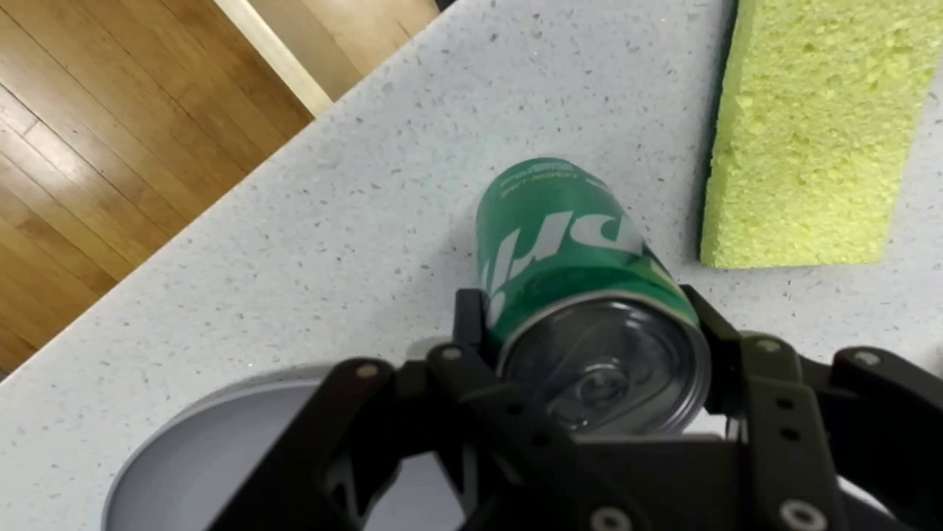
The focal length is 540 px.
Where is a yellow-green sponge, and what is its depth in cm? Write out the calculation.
Position in the image: (818, 140)
Edge pixels: (717, 117), (909, 146)
Size in the image = √((909 - 717)² + (146 - 117)²) = 194 px
Physical size ≈ 7.0 cm
Distance = focal length · physical size / size in the image = 540 · 7.0 / 194 = 19.5 cm
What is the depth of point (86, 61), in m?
1.053
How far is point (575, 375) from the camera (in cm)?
13.6
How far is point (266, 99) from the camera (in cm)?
108.4
